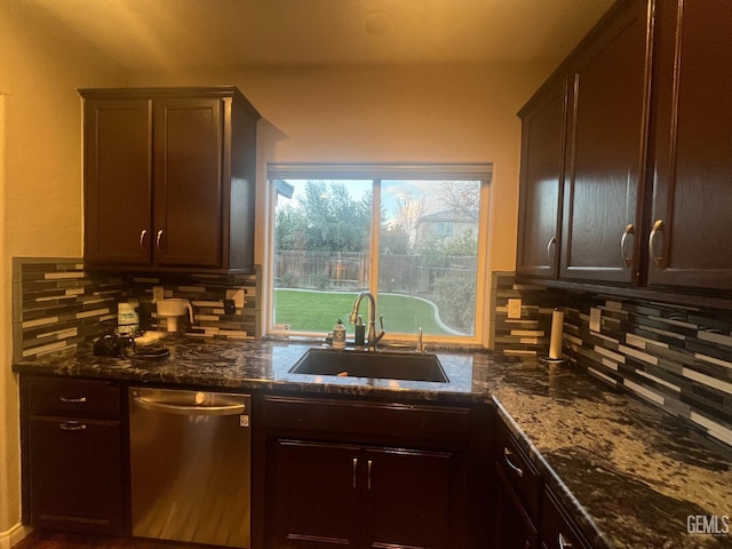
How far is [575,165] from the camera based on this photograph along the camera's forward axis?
135cm

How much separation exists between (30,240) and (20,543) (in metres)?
1.49

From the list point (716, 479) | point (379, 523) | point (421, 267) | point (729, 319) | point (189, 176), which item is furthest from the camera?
point (421, 267)

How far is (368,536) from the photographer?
1.50 meters

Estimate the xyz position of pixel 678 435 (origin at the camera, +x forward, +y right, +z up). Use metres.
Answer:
(1.11, 1.03, -0.53)

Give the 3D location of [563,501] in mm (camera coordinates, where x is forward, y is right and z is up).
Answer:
(836, 491, -565)

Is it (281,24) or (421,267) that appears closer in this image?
(281,24)

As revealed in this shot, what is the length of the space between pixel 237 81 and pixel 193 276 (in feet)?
4.22

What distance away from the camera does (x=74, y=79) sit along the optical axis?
6.15ft

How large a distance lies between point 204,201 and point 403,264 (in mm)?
1244

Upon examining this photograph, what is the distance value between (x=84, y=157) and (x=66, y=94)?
0.33m

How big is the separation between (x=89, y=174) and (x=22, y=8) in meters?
0.77

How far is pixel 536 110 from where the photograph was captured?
173 cm

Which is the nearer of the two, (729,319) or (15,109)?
(729,319)

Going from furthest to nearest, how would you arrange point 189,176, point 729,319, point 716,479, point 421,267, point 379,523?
point 421,267, point 189,176, point 379,523, point 729,319, point 716,479

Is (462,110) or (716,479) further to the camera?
(462,110)

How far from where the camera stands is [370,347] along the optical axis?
2.03 metres

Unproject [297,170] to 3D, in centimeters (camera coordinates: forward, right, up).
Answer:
(219, -44, 67)

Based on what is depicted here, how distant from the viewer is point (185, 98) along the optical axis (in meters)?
1.82

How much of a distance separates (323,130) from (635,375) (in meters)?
2.06

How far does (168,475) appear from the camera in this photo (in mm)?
1578

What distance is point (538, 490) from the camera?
1007 mm

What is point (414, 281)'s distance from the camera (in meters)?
2.22
